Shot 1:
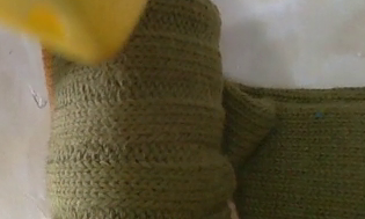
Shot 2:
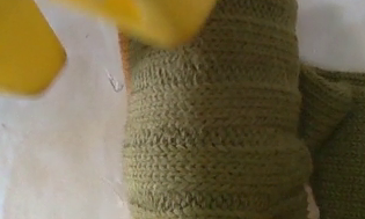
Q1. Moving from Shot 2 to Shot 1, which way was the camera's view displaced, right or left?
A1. Right

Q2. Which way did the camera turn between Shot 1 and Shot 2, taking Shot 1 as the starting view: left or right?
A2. Left

